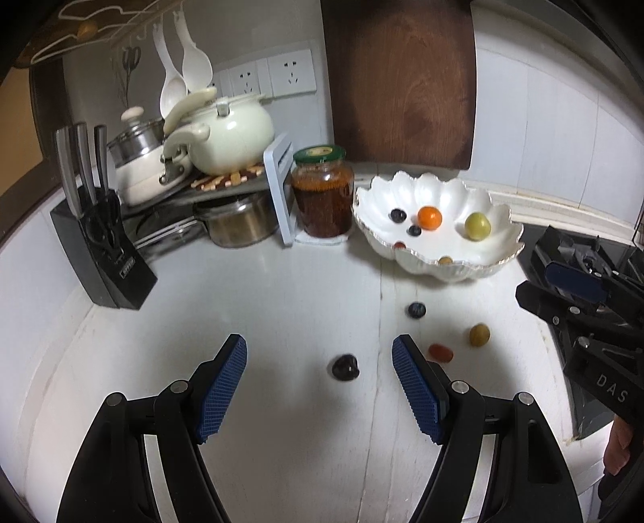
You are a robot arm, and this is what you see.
Prompt: Out of the green lid near (320, 155) and the red fruit near (440, 353), which one is the farther away?
Response: the green lid

Prompt: Does the blueberry near (416, 309) lie beyond 18 cm of the camera?
Response: yes

Prompt: Is it the spot at (228, 235) or the yellow fruit near (479, 334) that's closer to the camera?
Response: the yellow fruit near (479, 334)

Prompt: Which is farther away in this picture, the wooden cutting board near (403, 81) or the dark fruit near (345, 366)?
Response: the wooden cutting board

Prompt: From the camera, how far is the spot at (267, 225)?
Response: 42.8 cm

Prompt: Pick the farther one: the spot at (205, 411) or the spot at (335, 370).
Response: the spot at (335, 370)

